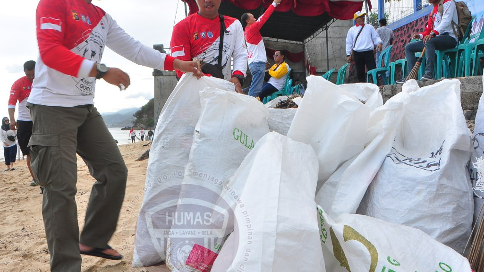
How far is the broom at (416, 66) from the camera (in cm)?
433.6
